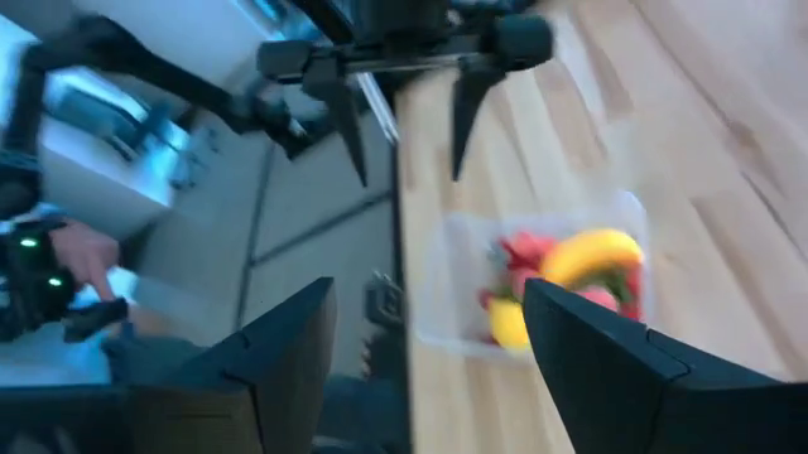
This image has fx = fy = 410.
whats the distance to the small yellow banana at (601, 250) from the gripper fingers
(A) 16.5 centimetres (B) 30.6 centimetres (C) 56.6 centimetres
B
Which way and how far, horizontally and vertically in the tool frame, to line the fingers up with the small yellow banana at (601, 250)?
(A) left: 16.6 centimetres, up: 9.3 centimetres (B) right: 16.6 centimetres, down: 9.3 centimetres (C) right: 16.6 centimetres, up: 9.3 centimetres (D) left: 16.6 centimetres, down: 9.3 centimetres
B
